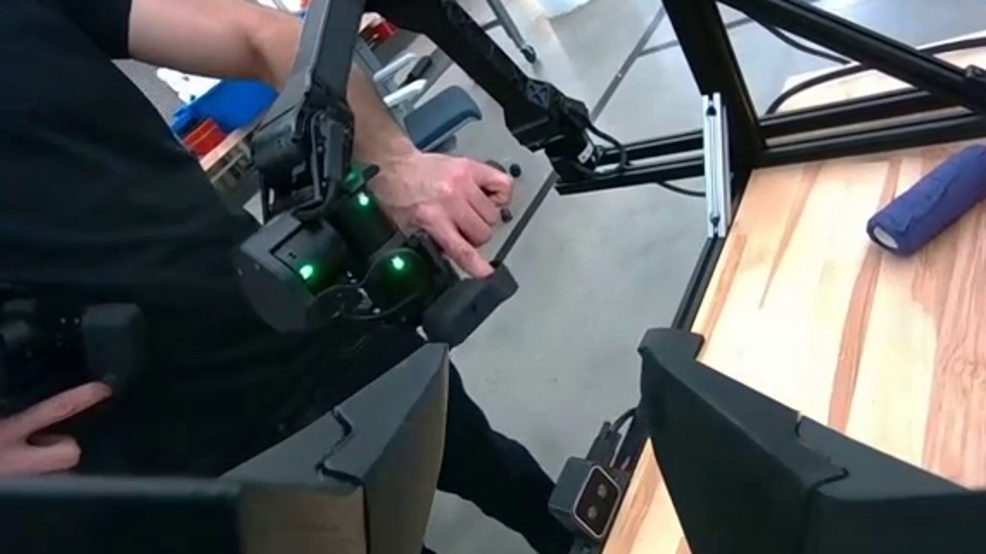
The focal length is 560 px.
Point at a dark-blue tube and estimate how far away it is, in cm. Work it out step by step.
Position in the image: (959, 183)
Endpoints: (922, 180), (954, 221)
Size in pixels = sqrt((954 - 922)^2 + (221 - 180)^2) = 52 px
True size: about 4.0 cm
Depth = focal length * true size / size in pixels = 560 * 4.0 / 52 = 43.1 cm
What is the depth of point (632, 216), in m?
2.317
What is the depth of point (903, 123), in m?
0.540
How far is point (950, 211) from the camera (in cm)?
44.2
